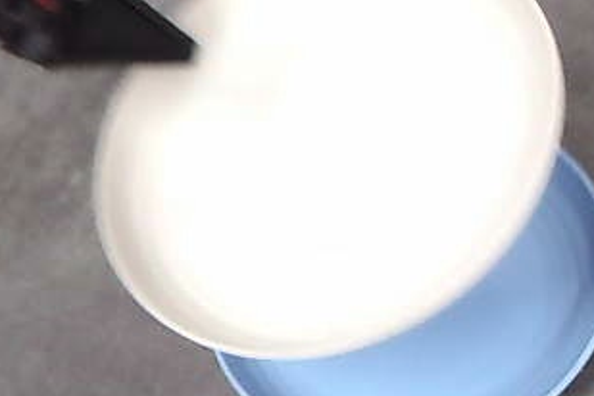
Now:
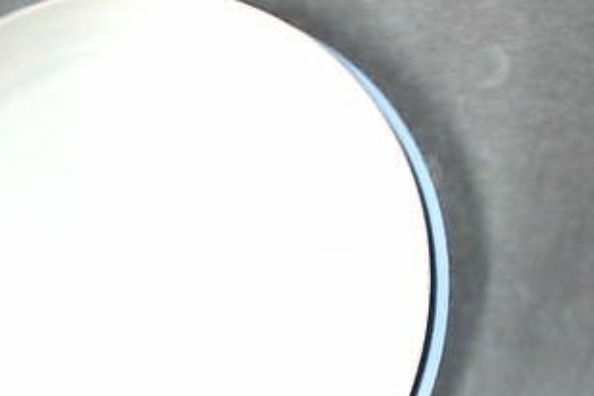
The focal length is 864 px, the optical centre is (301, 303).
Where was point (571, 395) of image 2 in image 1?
out of view
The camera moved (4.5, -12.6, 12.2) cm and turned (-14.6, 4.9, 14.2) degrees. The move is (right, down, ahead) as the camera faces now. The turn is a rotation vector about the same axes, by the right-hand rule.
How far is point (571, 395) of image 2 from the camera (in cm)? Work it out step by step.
Same point in image 1: out of view, so can't triangulate
Estimated depth ~ 26.8 cm
